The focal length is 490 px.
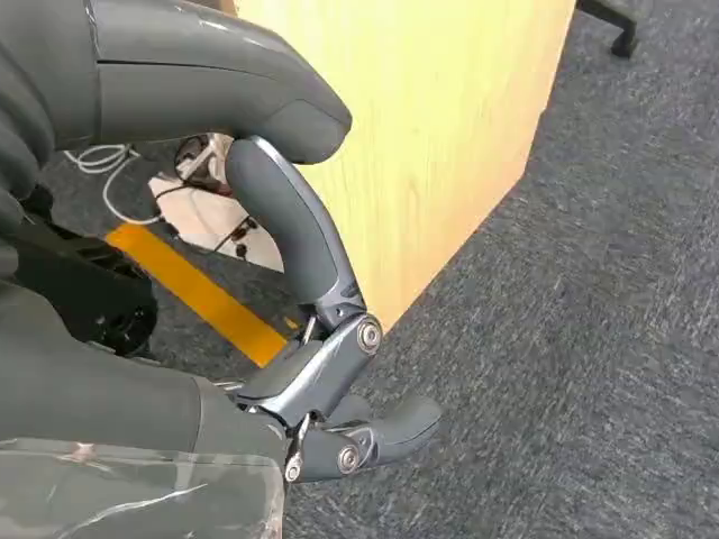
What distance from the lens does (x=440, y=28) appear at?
44.0 cm

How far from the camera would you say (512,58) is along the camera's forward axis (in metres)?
0.60

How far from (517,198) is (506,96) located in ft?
0.91

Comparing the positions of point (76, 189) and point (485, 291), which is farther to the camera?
point (76, 189)

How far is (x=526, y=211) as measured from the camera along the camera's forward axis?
870 millimetres

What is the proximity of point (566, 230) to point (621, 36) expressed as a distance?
0.55m

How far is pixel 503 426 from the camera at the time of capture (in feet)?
2.23

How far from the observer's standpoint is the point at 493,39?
1.758 ft

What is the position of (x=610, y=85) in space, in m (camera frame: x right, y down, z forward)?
(0.533, -0.391, 1.038)

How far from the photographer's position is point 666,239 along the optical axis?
32.39 inches

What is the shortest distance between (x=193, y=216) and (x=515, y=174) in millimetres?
561

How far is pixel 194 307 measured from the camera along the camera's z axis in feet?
2.66

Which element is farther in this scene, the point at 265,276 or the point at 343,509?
the point at 265,276

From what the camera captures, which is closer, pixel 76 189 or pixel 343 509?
pixel 343 509

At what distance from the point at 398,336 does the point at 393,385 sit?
0.08 m

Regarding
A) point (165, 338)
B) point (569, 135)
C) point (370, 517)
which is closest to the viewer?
point (370, 517)

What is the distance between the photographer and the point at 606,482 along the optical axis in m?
0.63

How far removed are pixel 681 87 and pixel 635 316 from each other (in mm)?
589

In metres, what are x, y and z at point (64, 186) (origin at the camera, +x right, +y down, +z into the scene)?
(-0.607, -0.170, 0.983)

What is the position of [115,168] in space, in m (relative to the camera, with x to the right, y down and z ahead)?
(-0.510, -0.210, 1.001)

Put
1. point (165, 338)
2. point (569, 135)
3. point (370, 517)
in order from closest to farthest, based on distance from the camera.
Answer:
point (370, 517), point (165, 338), point (569, 135)

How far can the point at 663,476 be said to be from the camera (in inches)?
24.90

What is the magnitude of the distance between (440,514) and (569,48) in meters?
1.03
